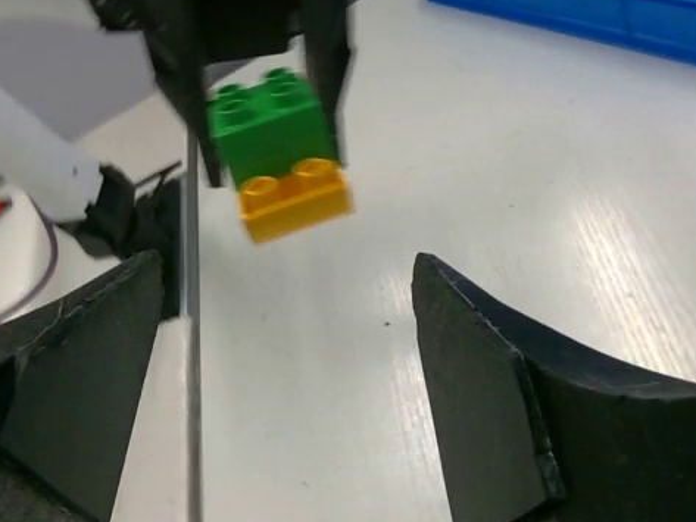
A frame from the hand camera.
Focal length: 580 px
**Question:** how far the green lego from gripper fingers
Give it in meters. Leave out the unit.
**Answer:** 0.042

